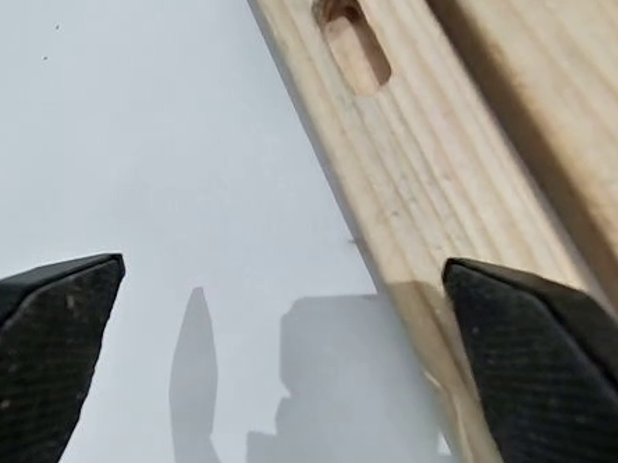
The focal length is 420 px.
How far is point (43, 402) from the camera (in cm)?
6.9
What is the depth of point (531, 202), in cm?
9.6
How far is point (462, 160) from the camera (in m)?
0.101
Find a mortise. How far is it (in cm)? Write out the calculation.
Location: (351, 38)
Edges: (329, 47), (369, 27)
Span in pixels = sqrt((369 - 329)**2 + (47 - 27)**2) = 45 px
Actual span ~ 1.2 cm
Depth = focal length * actual span / span in pixels = 420 * 1.2 / 45 = 11.2 cm
